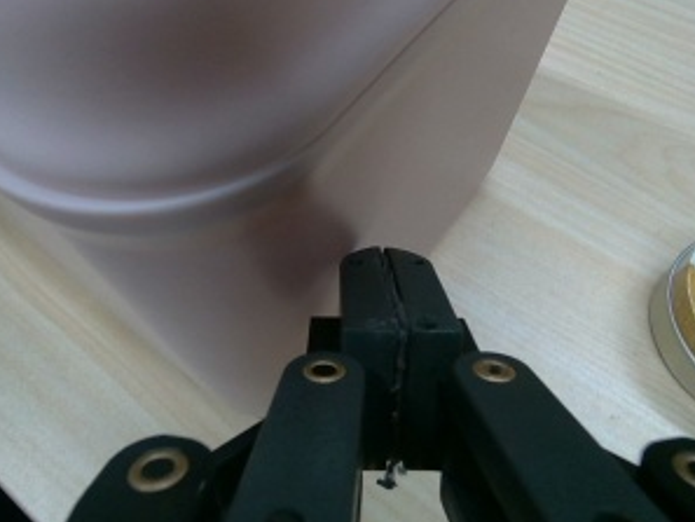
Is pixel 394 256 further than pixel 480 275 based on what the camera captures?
No

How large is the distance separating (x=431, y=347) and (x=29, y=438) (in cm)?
14.5

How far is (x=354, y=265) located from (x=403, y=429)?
3.4cm

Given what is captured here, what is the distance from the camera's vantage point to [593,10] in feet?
0.903

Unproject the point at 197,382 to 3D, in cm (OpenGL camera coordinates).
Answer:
(-5.0, -4.0, -16.8)

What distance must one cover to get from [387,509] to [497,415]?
10.7 centimetres

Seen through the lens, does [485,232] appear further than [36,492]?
Yes

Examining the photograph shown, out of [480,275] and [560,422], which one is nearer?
[560,422]

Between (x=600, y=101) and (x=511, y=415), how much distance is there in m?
0.225

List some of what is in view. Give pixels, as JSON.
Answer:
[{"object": "box wall", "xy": [427, 127]}]

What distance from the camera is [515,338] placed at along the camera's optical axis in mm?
182

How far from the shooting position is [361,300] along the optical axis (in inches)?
3.40

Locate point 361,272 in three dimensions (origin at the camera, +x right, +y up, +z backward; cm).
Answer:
(0.3, -0.2, -9.7)

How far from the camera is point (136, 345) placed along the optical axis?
17.4cm

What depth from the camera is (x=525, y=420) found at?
62 mm

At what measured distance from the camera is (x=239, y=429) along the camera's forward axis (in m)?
0.161

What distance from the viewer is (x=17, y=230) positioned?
0.194 metres

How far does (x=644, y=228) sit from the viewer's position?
20.7 cm
